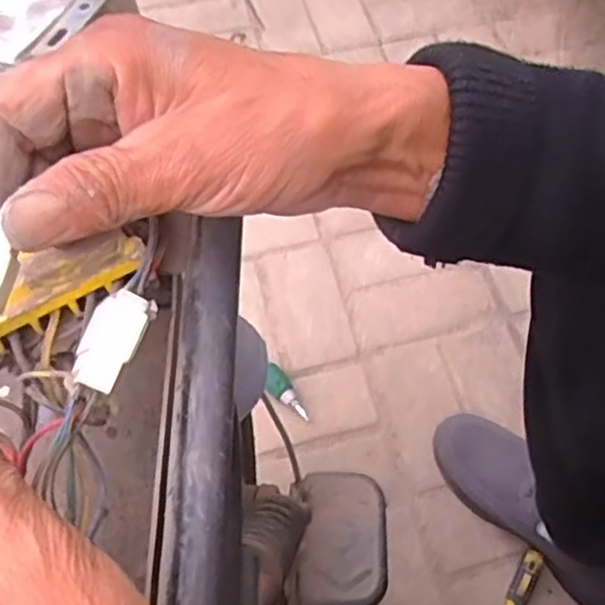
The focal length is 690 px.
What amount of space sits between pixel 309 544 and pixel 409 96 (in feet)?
1.211

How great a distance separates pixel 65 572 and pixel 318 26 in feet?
4.050

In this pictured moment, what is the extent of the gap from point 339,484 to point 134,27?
399 mm

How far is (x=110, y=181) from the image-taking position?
22.1cm

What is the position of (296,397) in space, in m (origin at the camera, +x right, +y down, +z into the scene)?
(-0.006, 0.121, 0.853)

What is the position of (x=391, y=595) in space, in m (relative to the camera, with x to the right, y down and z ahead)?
(0.100, 0.327, 0.733)

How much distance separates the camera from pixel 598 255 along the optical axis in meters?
0.299

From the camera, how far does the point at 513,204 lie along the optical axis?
278 millimetres

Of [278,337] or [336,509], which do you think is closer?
[336,509]

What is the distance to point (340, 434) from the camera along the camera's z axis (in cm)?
84.4

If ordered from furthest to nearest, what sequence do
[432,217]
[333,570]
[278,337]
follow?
1. [278,337]
2. [333,570]
3. [432,217]

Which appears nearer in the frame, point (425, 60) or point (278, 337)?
point (425, 60)

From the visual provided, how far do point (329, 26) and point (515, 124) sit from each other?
43.09 inches

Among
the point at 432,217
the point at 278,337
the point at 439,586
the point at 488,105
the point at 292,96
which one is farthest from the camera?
the point at 278,337

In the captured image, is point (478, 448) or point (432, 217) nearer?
point (432, 217)

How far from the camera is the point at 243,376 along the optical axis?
476 millimetres

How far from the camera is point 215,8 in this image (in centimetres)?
132.2

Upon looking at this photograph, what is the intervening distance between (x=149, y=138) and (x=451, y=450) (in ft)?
2.089

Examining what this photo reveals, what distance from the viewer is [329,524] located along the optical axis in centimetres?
51.8

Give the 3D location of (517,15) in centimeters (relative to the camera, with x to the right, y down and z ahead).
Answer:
(42.7, -55.8, 137.9)

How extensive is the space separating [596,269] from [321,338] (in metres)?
0.612

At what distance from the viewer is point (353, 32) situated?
1.260 metres

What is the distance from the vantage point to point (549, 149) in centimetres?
26.1
